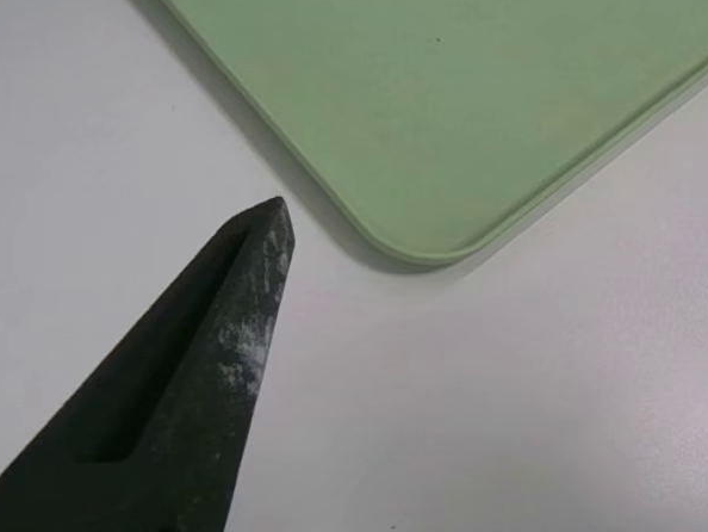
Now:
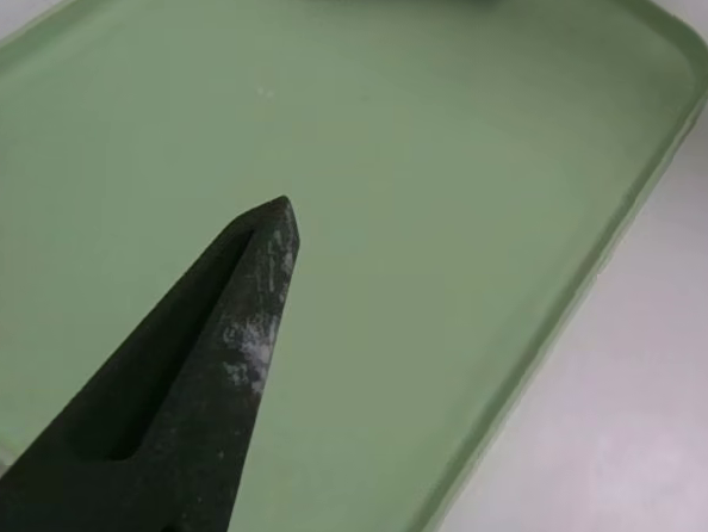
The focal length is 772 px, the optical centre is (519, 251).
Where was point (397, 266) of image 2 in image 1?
[550, 5]
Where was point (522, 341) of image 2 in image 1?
[647, 100]
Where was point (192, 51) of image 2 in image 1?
out of view
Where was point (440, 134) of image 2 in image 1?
out of view
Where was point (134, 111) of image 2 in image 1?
out of view
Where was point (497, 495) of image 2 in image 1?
[596, 213]
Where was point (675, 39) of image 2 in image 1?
out of view
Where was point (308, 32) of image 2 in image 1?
out of view
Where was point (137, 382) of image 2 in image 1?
on the gripper
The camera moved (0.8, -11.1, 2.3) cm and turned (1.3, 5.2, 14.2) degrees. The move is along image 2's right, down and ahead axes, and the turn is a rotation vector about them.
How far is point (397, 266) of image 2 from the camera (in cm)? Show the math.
In image 1: (550, 5)
Lens distortion: small
Corrected for the turn = (550, 5) rotated by (-1.3, -5.2, -14.2) degrees = (422, 32)
Disparity in y = 32 - 266 = -234 px
Pixels from centre = 32 - 251 = -219 px
Depth = (focal length × move down - pixels from centre × move ahead) / disparity = (772 × (-11.1) - (-219) × 2.3) / (-234) = (-8569.2 - (-503.7)) / (-234) = -8065.5 / (-234) = 34.5 cm
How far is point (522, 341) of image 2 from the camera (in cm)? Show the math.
In image 1: (647, 100)
Lens distortion: small
Corrected for the turn = (647, 100) rotated by (-1.3, -5.2, -14.2) degrees = (538, 101)
Disparity in y = 101 - 341 = -240 px
Pixels from centre = 101 - 251 = -150 px
Depth = (focal length × move down - pixels from centre × move ahead) / disparity = (772 × (-11.1) - (-150) × 2.3) / (-240) = (-8569.2 - (-345)) / (-240) = -8224.2 / (-240) = 34.3 cm
